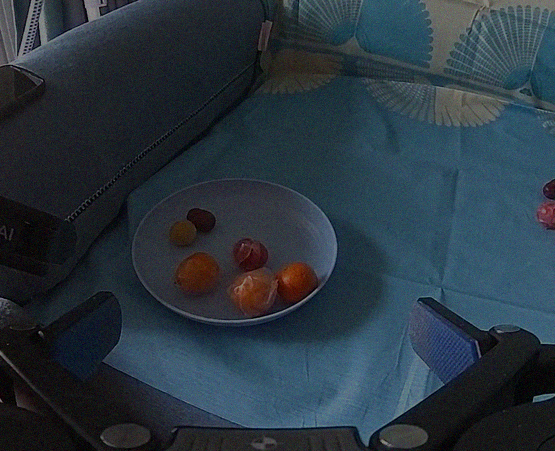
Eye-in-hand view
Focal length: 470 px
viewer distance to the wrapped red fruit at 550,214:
49 cm
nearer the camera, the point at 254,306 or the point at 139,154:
The point at 254,306
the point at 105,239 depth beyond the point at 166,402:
13 cm
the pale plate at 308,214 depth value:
50 cm
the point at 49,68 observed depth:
45 cm
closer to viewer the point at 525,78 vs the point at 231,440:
The point at 231,440
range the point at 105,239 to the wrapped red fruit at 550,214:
51 cm
